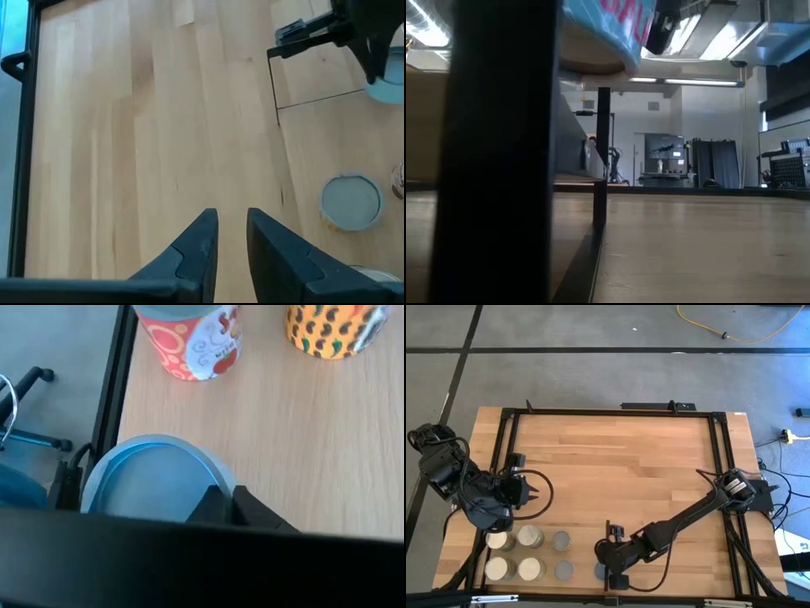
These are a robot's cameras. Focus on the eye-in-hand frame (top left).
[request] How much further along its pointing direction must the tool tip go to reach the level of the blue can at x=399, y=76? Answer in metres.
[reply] Approximately 0.265 m.
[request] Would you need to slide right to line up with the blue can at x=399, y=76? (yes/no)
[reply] Yes.
